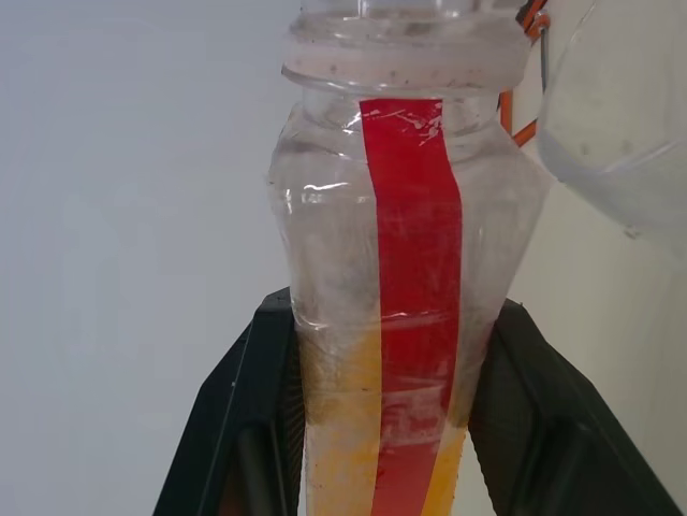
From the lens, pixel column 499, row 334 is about 71 mm away.
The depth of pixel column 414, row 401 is 71 mm.
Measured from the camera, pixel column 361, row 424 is 74 mm away.
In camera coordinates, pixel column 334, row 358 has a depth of 70 mm.
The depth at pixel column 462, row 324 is 66 mm.
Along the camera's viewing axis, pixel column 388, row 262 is 62 mm out.
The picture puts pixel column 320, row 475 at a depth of 81 mm.
